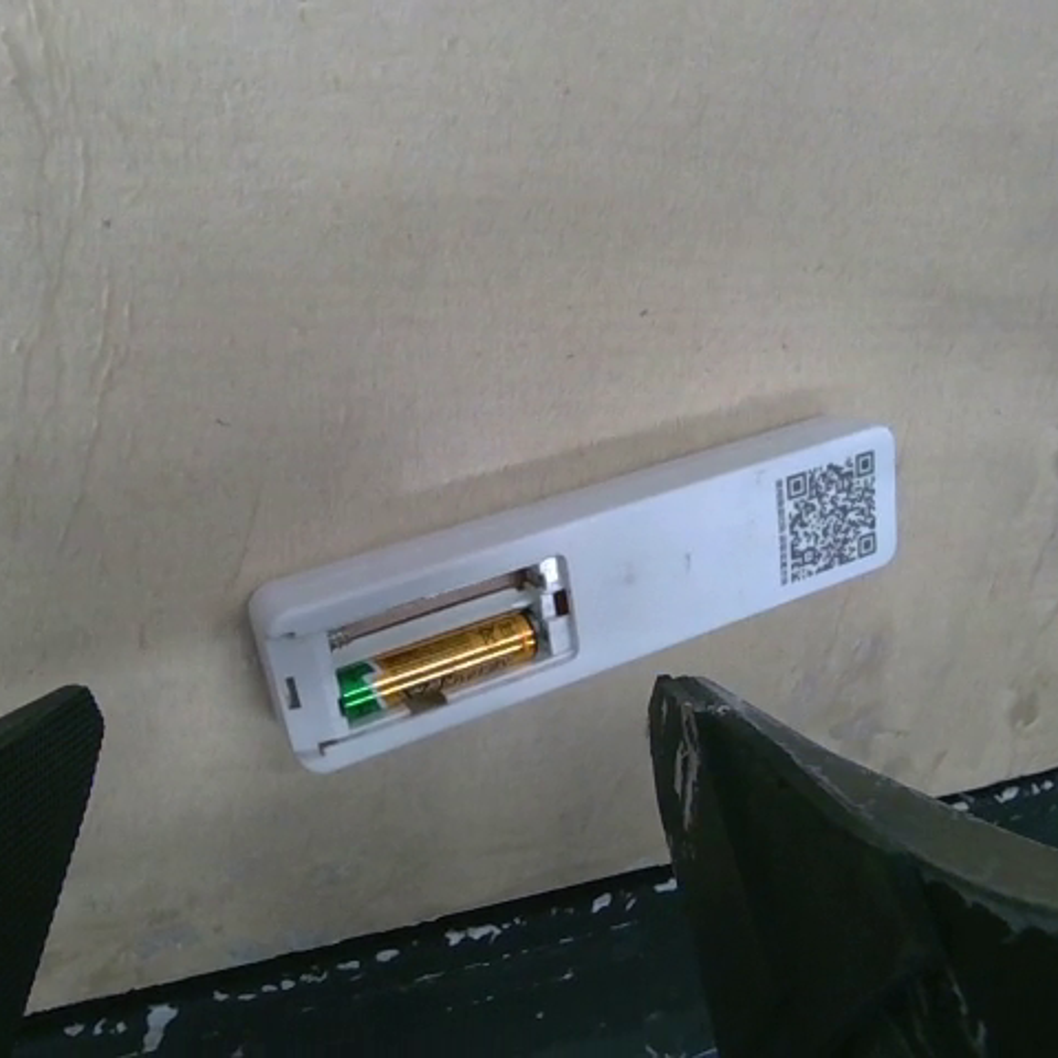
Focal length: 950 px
Range to the white remote control?
roughly 7.7 inches

To pick up the white remote control, how wide is it across?
roughly 1.5 inches

What depth does the camera see the gold-and-green battery at?
roughly 7.5 inches

So how far away from us is the QR label in this picture?
roughly 8.4 inches

